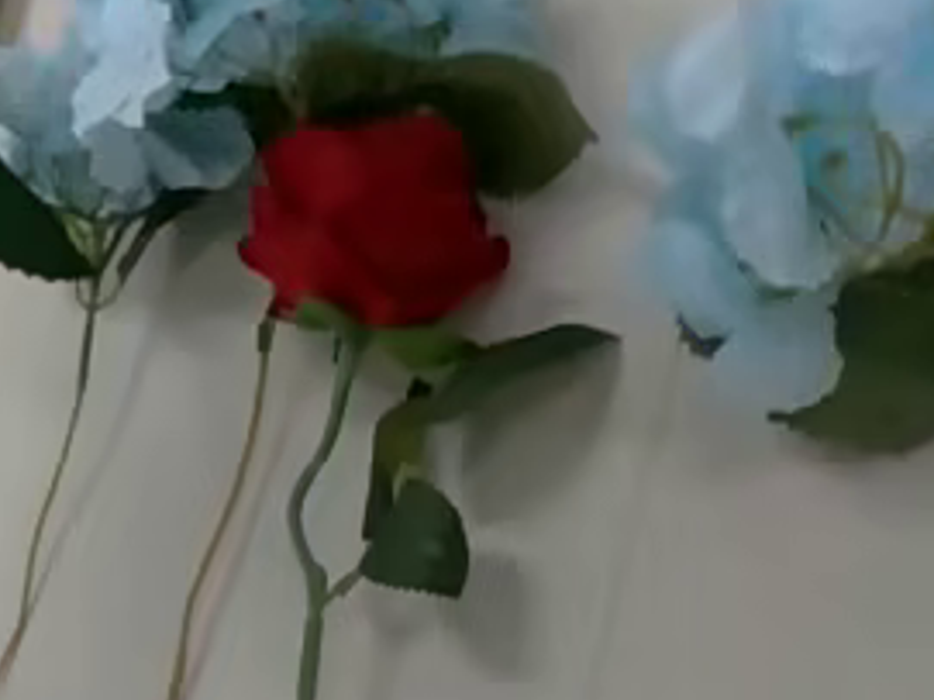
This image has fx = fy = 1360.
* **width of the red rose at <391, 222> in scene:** 2.8 inches
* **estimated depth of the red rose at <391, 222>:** 15.2 inches
